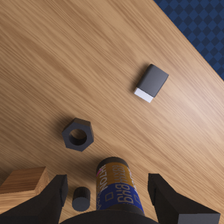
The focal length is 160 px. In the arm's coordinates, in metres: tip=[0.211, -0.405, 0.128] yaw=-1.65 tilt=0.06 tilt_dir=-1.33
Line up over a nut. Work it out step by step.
Nut: at (74, 141)
Where the gripper would land: (102, 133)
Offset right in the picture ≈ -0.040 m
Offset up in the picture ≈ -0.005 m
Picture right, in the arm's axes = (cos(yaw), sin(yaw)) = (cos(-1.65), sin(-1.65)) = (-0.079, -0.997)
Picture up, in the arm's axes = (-sin(yaw), cos(yaw)) = (0.997, -0.079)
Move = offset right × picture right + offset up × picture up = -0.040 × (-0.079, -0.997) + (-0.005) × (0.997, -0.079) = (-0.002, 0.040) m
Goal = tip + move = (0.211, -0.405) + (-0.002, 0.040) = (0.209, -0.365) m
Length of the move = √((-0.002)² + 0.040²) = 0.040 m
Lined up before the move (within 0.02 m)? 0.040 ≥ 0.02, so no
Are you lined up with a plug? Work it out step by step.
Plug: at (150, 82)
Where the gripper would land: (102, 133)
Offset right in the picture ≈ 0.065 m
Offset up in the picture ≈ 0.073 m
Picture right, in the arm's axes = (cos(yaw), sin(yaw)) = (cos(-1.65), sin(-1.65)) = (-0.079, -0.997)
Picture up, in the arm's axes = (-sin(yaw), cos(yaw)) = (0.997, -0.079)
Move = offset right × picture right + offset up × picture up = 0.065 × (-0.079, -0.997) + 0.073 × (0.997, -0.079) = (0.068, -0.071) m
Goal = tip + move = (0.211, -0.405) + (0.068, -0.071) = (0.279, -0.476) m
Length of the move = √(0.068² + (-0.071)²) = 0.098 m
Lined up (within 0.02 m)? 0.098 ≥ 0.02, so no
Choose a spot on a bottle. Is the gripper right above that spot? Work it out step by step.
Bottle: at (116, 187)
Where the gripper would land: (102, 133)
Offset right in the picture ≈ 0.013 m
Offset up in the picture ≈ -0.039 m
Picture right, in the arm's axes = (cos(yaw), sin(yaw)) = (cos(-1.65), sin(-1.65)) = (-0.079, -0.997)
Picture up, in the arm's axes = (-sin(yaw), cos(yaw)) = (0.997, -0.079)
Move = offset right × picture right + offset up × picture up = 0.013 × (-0.079, -0.997) + (-0.039) × (0.997, -0.079) = (-0.040, -0.010) m
Goal = tip + move = (0.211, -0.405) + (-0.040, -0.010) = (0.171, -0.415) m
Length of the move = √((-0.040)² + (-0.010)²) = 0.041 m
Lined up (within 0.02 m)? 0.041 ≥ 0.02, so no
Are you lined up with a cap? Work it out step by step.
Cap: at (81, 199)
Where the gripper would land: (102, 133)
Offset right in the picture ≈ -0.035 m
Offset up in the picture ≈ -0.095 m
Picture right, in the arm's axes = (cos(yaw), sin(yaw)) = (cos(-1.65), sin(-1.65)) = (-0.079, -0.997)
Picture up, in the arm's axes = (-sin(yaw), cos(yaw)) = (0.997, -0.079)
Move = offset right × picture right + offset up × picture up = -0.035 × (-0.079, -0.997) + (-0.095) × (0.997, -0.079) = (-0.092, 0.042) m
Goal = tip + move = (0.211, -0.405) + (-0.092, 0.042) = (0.119, -0.363) m
Length of the move = √((-0.092)² + 0.042²) = 0.101 m
Lined up (within 0.02 m)? 0.101 ≥ 0.02, so no
